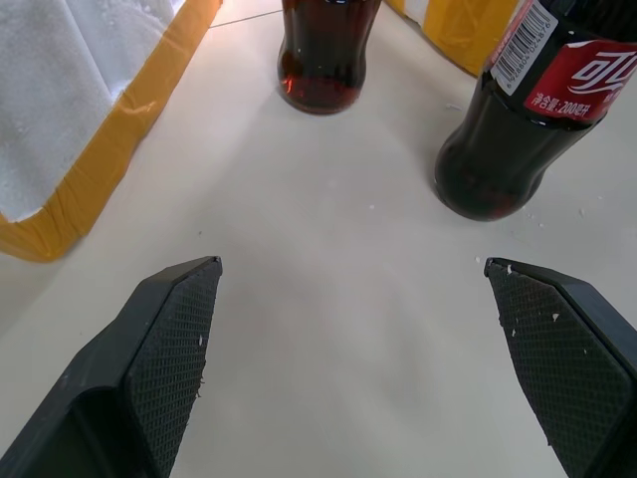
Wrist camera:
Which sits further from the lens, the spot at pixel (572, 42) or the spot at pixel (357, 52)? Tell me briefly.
That would be the spot at pixel (357, 52).

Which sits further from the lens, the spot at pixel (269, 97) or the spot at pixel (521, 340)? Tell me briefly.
That would be the spot at pixel (269, 97).

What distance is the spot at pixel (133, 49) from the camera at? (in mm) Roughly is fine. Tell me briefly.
It's 202 millimetres away.

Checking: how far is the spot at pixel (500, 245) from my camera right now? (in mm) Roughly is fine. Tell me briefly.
Close to 210 millimetres.

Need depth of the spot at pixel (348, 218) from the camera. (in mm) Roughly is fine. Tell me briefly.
Roughly 209 millimetres.

